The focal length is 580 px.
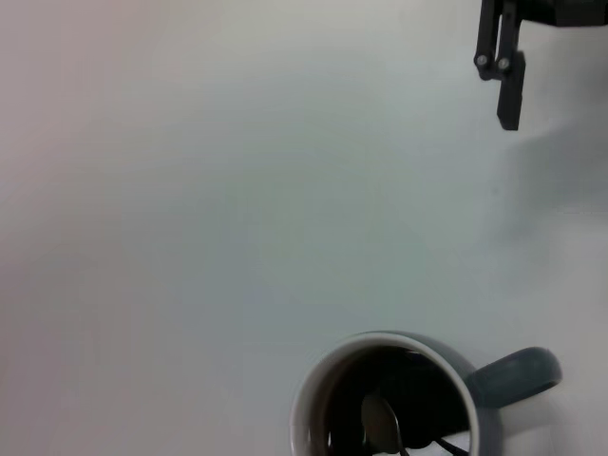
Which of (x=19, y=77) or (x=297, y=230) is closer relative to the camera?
(x=297, y=230)

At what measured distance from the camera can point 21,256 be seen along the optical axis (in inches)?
17.65

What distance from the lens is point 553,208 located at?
30.5 cm

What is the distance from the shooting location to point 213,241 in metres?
0.378

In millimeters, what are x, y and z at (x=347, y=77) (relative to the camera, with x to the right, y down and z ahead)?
(32, -100, 378)

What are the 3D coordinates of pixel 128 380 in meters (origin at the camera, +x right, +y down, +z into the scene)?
(-0.112, 0.099, 0.385)

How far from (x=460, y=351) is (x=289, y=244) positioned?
11.8 cm

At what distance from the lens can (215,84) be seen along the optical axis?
1.392 feet

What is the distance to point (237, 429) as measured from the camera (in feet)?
1.111

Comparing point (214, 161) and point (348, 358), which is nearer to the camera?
point (348, 358)

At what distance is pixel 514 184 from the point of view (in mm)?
316

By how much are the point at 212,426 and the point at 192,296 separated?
82mm

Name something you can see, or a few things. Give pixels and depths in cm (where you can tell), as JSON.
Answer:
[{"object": "spoon", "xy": [380, 423]}, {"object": "cup", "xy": [486, 399], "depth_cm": 27.4}]

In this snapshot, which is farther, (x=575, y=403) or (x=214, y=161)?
(x=214, y=161)

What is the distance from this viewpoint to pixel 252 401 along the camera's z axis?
33.9 centimetres

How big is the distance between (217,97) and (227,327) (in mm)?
168

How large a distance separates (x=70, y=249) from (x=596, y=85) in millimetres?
364

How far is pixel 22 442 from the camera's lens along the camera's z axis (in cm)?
39.4
